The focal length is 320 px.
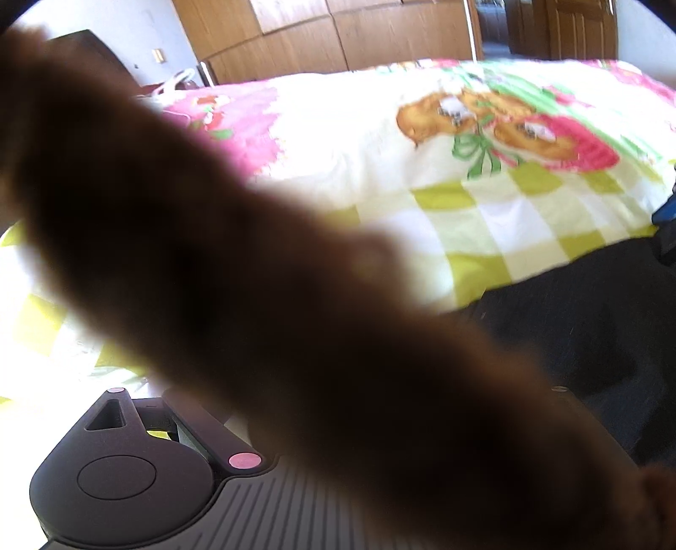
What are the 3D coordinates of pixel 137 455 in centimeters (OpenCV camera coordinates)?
(-4.4, 3.6, 5.3)

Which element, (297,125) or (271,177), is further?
(297,125)

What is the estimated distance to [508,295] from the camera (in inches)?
6.85

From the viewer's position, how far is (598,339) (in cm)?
13.8

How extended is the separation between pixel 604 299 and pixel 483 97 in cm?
41.2

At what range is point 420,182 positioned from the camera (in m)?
0.268

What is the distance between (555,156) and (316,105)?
16.27 inches

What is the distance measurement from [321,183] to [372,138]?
0.126m

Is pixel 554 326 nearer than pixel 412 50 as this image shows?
Yes

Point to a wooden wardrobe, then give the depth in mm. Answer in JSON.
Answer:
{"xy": [295, 38], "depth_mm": 1366}

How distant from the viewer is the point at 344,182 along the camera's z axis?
298 mm

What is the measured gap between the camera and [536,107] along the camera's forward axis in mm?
359

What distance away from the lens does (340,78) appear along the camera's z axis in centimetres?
63.1

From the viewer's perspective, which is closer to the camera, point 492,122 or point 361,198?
point 361,198

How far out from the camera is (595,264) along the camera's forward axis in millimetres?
164

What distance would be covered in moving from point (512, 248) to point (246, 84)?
2.614ft

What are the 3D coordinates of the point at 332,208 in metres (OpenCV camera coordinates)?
(-0.004, -0.070, 0.265)

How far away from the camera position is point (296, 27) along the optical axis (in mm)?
1314
